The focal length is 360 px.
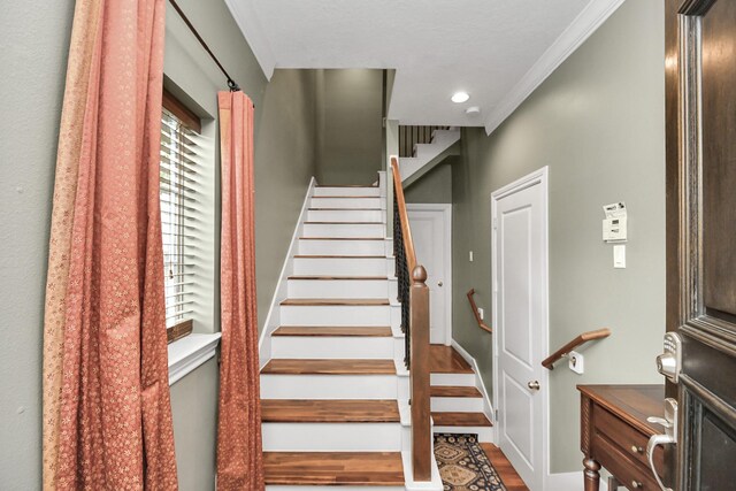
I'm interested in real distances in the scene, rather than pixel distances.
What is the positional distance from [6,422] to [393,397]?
5.95ft

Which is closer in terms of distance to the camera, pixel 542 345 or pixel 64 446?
pixel 64 446

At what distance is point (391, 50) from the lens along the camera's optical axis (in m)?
2.14

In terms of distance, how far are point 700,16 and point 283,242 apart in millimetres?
2707

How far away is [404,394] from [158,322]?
1.54 meters

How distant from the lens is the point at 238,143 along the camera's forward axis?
1.58 metres

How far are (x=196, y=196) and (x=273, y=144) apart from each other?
3.70 feet

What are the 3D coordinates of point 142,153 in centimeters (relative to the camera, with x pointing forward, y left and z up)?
(94, 59, 24)

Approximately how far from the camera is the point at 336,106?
5.51m

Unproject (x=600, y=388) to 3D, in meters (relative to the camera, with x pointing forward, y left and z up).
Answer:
(1.19, -0.77, -0.47)

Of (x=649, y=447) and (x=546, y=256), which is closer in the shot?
(x=649, y=447)

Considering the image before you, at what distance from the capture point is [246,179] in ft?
5.39

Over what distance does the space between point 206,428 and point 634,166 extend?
83.7 inches

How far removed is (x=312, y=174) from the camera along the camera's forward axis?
177 inches

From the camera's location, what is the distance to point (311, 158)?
14.6 ft

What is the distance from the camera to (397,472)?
5.83 ft

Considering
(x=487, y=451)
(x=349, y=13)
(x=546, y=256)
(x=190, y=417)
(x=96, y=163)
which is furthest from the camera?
(x=487, y=451)

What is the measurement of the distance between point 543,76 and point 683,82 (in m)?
1.89

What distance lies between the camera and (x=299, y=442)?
196 cm

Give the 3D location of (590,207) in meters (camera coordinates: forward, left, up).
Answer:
(1.84, -1.14, 0.19)

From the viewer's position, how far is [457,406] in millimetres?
3383

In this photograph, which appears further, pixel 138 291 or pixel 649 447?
pixel 138 291

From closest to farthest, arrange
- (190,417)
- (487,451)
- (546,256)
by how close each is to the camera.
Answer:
(190,417), (546,256), (487,451)
